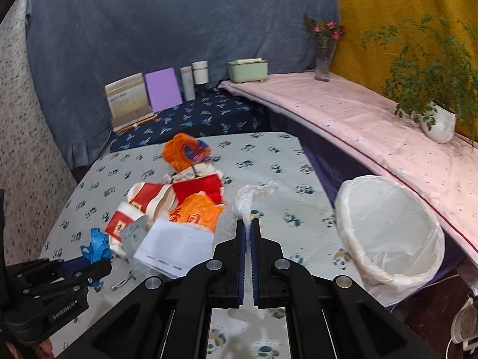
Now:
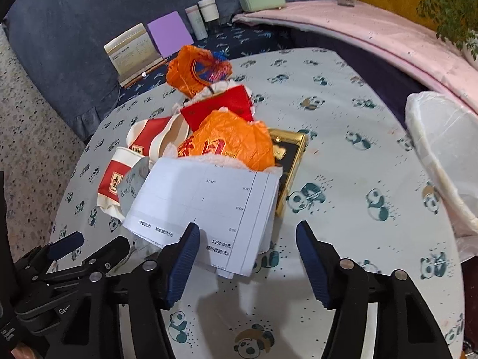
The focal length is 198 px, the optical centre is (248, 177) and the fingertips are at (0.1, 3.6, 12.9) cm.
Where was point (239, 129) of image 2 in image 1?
[210, 210]
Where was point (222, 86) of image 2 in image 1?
[202, 168]
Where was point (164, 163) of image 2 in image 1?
[161, 225]
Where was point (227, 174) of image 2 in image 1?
[202, 235]
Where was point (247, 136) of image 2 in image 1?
[215, 215]
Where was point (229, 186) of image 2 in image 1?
[203, 241]
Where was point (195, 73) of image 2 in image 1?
[183, 154]
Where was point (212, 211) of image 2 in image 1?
[192, 255]
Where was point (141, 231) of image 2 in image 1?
[148, 261]
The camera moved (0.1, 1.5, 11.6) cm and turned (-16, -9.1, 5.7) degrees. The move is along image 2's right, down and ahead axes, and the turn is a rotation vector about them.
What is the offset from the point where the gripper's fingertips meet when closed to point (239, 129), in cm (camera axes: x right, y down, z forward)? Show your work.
In image 1: (210, 210)
Lens distortion: too large to triangulate
Estimated depth: about 17.0 cm
Right of the camera = (x - centre x) * depth / focal length = (239 - 248) * 17.0 / 198 = -0.8 cm
Down from the camera = (y - centre y) * depth / focal length = (129 - 177) * 17.0 / 198 = -4.1 cm
Offset = (right, down, depth) - fingertips = (-0.8, -4.1, 17.0) - (0.1, 3.6, 12.9) = (-0.9, -7.7, 4.1) cm
Between the fingers? no
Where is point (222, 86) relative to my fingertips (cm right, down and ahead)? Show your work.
In image 1: (202, 168)
Lens distortion: too large to triangulate
Estimated depth: about 27.6 cm
Right of the camera: about -4.1 cm
Down from the camera: about -13.9 cm
Offset = (right, down, depth) - fingertips = (-4.1, -13.9, 27.6) - (0.1, 3.6, 12.9) = (-4.2, -17.5, 14.7) cm
Between the fingers? no
